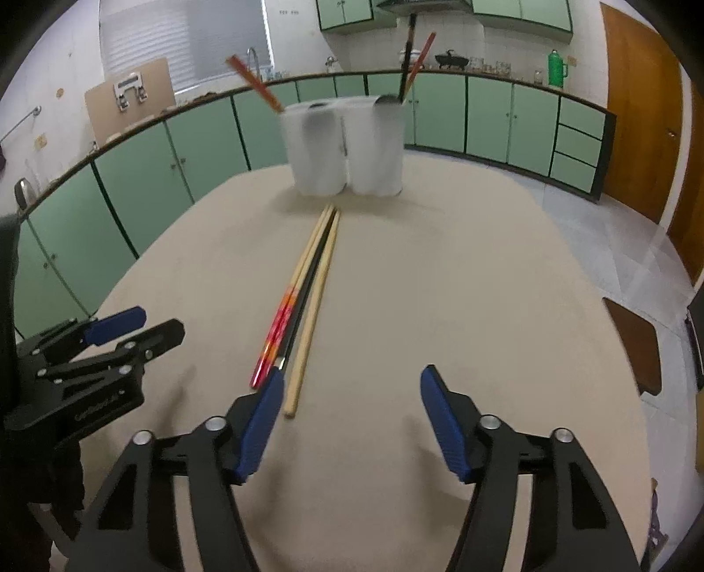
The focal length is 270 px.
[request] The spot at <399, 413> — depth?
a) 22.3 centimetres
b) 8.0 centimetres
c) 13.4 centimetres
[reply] c
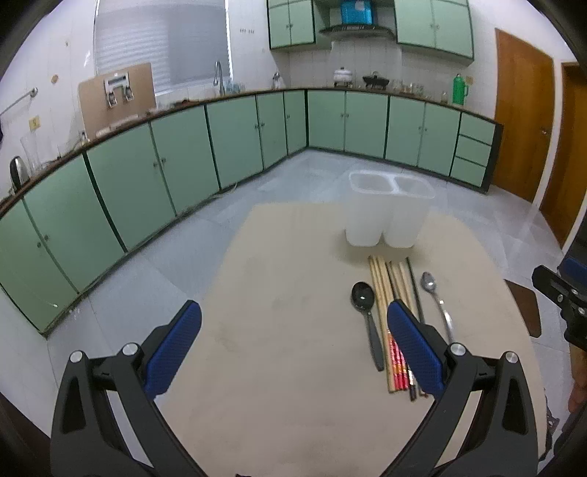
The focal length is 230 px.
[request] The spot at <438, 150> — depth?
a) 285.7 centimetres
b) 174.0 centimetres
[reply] b
